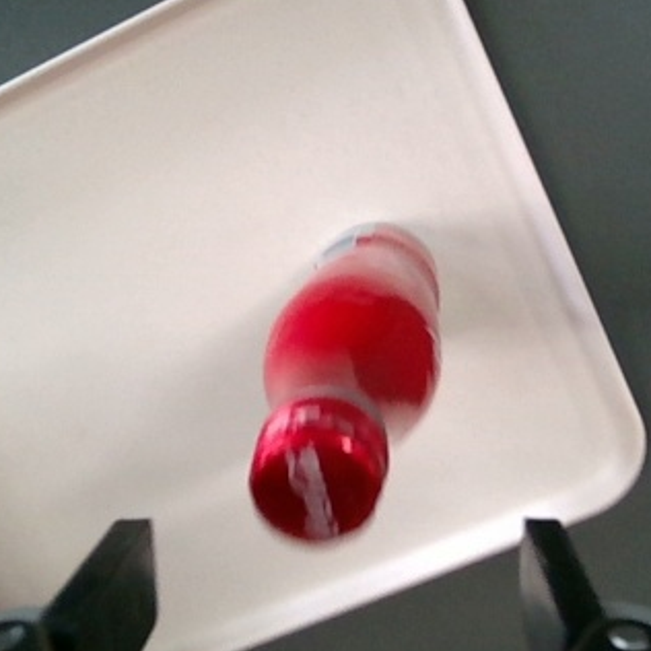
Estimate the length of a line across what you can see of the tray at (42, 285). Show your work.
Real size ≈ 26.4 cm
Edge pixels: (53, 60), (330, 615)
Size in the image = √((330 - 53)² + (615 - 60)²) = 620 px
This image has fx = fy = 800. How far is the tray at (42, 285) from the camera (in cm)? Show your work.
Distance from the camera = focal length · real size / size in the image = 800 · 26.4 / 620 = 34.1 cm
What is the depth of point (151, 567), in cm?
14.5
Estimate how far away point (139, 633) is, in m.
0.14
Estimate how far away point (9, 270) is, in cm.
33.4
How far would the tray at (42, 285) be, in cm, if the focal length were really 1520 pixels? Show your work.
Distance from the camera = focal length · real size / size in the image = 1520 · 26.4 / 620 = 64.7 cm
